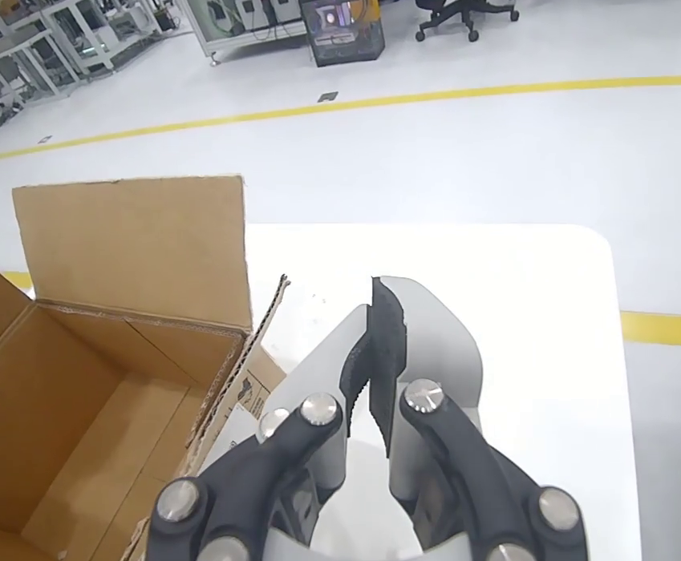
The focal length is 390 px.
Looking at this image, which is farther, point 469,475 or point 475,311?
point 475,311

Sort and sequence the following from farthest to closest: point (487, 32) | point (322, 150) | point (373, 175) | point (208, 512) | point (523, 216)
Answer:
point (487, 32)
point (322, 150)
point (373, 175)
point (523, 216)
point (208, 512)

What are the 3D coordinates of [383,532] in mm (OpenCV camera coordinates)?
(36, 231, 329)

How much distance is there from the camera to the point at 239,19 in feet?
10.925

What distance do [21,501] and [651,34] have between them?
10.272 ft

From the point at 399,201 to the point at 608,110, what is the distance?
1071 millimetres

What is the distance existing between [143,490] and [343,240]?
41.1cm

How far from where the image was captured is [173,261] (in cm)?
32.7

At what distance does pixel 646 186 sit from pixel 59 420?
5.698 feet

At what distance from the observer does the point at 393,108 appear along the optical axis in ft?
7.091

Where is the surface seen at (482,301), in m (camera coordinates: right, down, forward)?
(0.168, 0.027, 0.455)

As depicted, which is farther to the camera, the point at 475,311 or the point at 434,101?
the point at 434,101

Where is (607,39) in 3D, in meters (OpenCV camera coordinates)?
(1.519, -1.398, 2.074)

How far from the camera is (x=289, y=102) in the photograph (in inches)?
101.11

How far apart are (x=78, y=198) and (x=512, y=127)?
1828 mm

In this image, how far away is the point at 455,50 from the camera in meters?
2.444

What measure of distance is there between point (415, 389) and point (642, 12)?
3.301 metres

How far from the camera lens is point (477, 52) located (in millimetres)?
2359

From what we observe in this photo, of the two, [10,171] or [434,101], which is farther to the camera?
[10,171]

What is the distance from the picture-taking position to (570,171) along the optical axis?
1448 mm

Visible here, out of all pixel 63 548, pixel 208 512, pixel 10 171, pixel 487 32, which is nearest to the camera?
pixel 208 512

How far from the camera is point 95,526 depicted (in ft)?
1.341

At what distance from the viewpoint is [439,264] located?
0.516 meters
